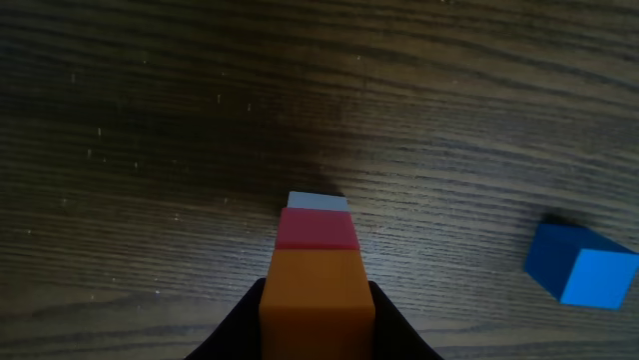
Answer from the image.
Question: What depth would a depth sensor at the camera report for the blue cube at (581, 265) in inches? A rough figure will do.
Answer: 5

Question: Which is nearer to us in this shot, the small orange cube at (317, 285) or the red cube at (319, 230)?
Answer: small orange cube

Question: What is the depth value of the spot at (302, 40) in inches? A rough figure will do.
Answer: 5

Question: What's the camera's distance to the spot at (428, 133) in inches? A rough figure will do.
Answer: 6

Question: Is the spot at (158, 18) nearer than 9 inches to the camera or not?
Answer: Yes

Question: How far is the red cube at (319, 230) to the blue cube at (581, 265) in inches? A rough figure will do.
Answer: 4

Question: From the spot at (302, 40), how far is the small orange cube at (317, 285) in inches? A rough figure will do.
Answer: 4

